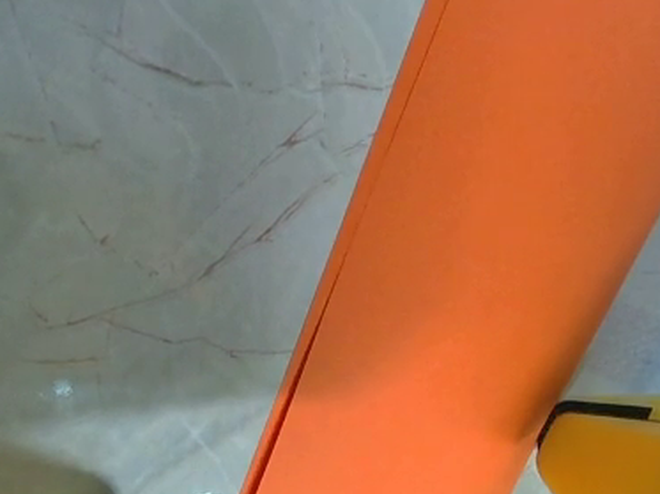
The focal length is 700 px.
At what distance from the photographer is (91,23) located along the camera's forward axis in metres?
0.062

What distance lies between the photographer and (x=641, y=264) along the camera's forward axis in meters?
0.176

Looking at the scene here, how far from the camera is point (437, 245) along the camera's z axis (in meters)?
0.113

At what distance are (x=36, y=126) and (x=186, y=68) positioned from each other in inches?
0.65

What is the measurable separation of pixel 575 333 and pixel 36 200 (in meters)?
0.135

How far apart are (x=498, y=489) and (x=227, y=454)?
99mm

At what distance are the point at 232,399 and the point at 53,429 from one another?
0.086 feet

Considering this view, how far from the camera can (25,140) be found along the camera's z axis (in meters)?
0.062

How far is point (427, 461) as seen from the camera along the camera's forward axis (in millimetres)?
143

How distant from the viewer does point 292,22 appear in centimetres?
7.7

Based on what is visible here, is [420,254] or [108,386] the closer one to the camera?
[108,386]

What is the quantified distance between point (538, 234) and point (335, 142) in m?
0.060

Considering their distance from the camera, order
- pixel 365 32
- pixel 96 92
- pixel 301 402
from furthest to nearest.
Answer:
pixel 301 402, pixel 365 32, pixel 96 92

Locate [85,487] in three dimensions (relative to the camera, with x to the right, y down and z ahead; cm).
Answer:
(-3.1, 3.0, 8.4)

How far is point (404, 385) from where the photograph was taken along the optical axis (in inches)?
4.90

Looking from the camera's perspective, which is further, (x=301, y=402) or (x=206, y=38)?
(x=301, y=402)

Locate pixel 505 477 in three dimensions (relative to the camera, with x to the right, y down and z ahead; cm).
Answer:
(4.3, 5.7, 17.5)

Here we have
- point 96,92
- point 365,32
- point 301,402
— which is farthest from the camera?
point 301,402

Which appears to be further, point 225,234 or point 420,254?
point 420,254

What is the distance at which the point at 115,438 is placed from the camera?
0.084 m

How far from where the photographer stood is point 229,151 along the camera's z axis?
78 millimetres

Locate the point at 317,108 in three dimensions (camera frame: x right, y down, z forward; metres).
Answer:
(-0.002, -0.017, 0.085)

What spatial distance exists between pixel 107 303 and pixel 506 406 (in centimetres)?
10.8
